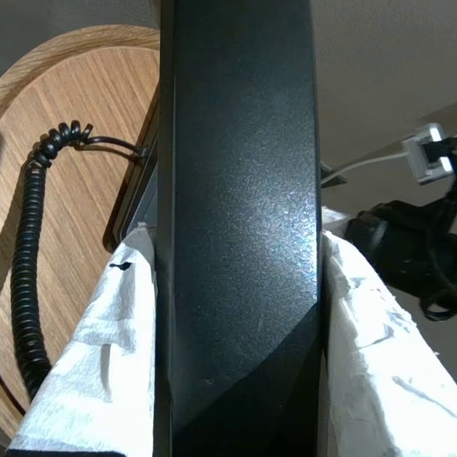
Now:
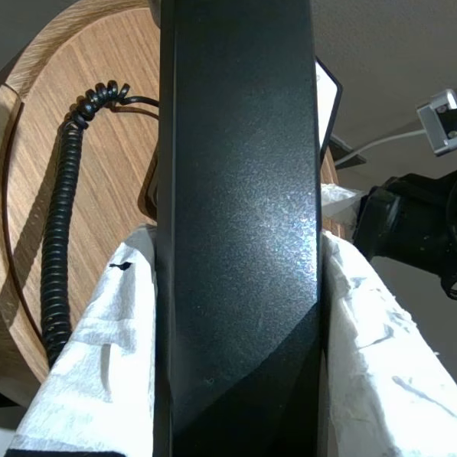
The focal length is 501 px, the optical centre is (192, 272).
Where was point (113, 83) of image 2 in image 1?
[76, 124]
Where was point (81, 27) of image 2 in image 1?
[44, 69]
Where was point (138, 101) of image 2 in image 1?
[103, 141]
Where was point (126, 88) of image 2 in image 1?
[89, 128]
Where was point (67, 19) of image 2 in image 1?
[30, 61]
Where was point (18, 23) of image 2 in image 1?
out of view
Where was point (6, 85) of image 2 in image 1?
out of view
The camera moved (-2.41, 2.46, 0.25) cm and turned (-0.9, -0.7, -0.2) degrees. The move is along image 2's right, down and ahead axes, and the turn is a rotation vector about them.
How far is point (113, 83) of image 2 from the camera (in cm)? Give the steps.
In image 1: (76, 124)
Lens distortion: small
With the camera's turn undone = (76, 124) rotated by (0.9, 0.7, 0.2) degrees = (82, 115)
Shift in y = 115 - 83 = 32 px
Pixels from centre = 115 - 272 = -157 px
Depth = (focal length * move down - pixels from centre * move ahead) / shift = (501 * 2.46 - (-157) * 0.25) / 32 = (1232.46 - (-39.25)) / 32 = 1271.71 / 32 = 39.7 cm
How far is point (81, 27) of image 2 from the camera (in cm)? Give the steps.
In image 1: (44, 69)
Lens distortion: small
With the camera's turn undone = (44, 69) rotated by (0.9, 0.7, 0.2) degrees = (50, 60)
Shift in y = 60 - 27 = 33 px
Pixels from centre = 60 - 272 = -212 px
Depth = (focal length * move down - pixels from centre * move ahead) / shift = (501 * 2.46 - (-212) * 0.25) / 33 = (1232.46 - (-53)) / 33 = 1285.46 / 33 = 39.0 cm
